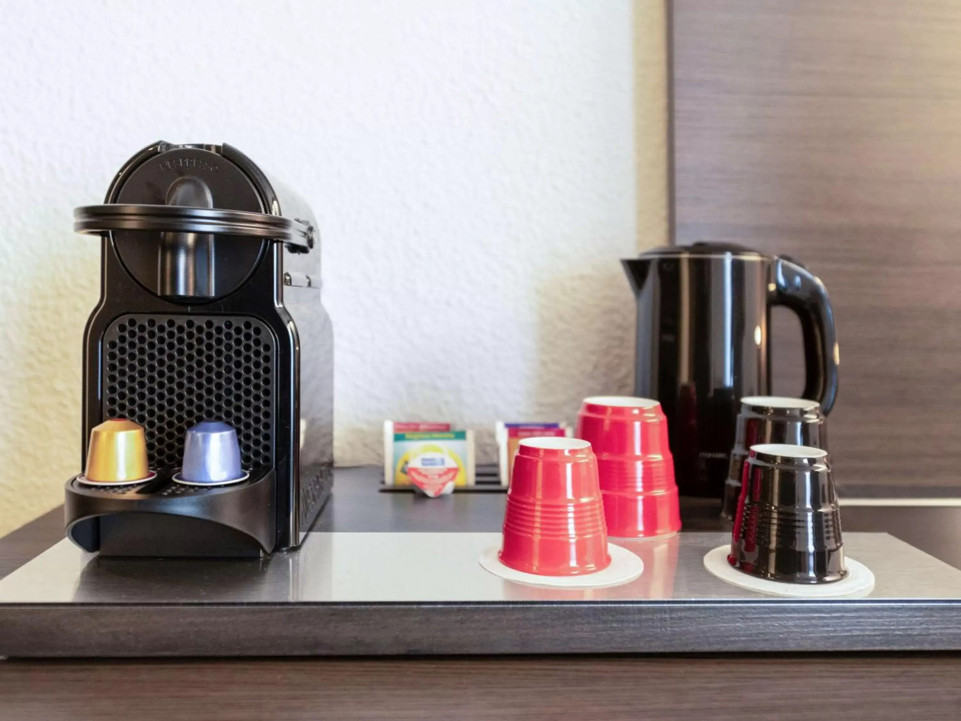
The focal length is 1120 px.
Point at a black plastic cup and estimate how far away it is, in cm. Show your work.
Location: (788, 517)
Opposite edges: (778, 443), (796, 583)
Span in pixels = sqrt((796 - 778)**2 + (583 - 443)**2) = 141 px
Physical span ~ 7.2 cm
Distance from the camera = focal length * physical span / span in pixels = 1120 * 7.2 / 141 = 57.2 cm
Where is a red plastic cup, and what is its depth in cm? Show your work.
Location: (554, 509)
Opposite edges: (553, 437), (556, 575)
Span in pixels = sqrt((556 - 553)**2 + (575 - 437)**2) = 138 px
Physical span ~ 7.2 cm
Distance from the camera = focal length * physical span / span in pixels = 1120 * 7.2 / 138 = 58.4 cm
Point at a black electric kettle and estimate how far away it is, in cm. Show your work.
Location: (720, 345)
Opposite edges: (685, 493), (743, 247)
Span in pixels = sqrt((743 - 685)**2 + (493 - 247)**2) = 253 px
Physical span ~ 17.3 cm
Distance from the camera = focal length * physical span / span in pixels = 1120 * 17.3 / 253 = 76.6 cm
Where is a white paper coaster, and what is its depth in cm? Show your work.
Location: (795, 590)
Opposite edges: (704, 567), (874, 586)
Span in pixels = sqrt((874 - 704)**2 + (586 - 567)**2) = 171 px
Physical span ~ 8.7 cm
Distance from the camera = focal length * physical span / span in pixels = 1120 * 8.7 / 171 = 57.0 cm
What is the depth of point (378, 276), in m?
0.882
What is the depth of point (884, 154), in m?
0.873
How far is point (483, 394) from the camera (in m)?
0.896
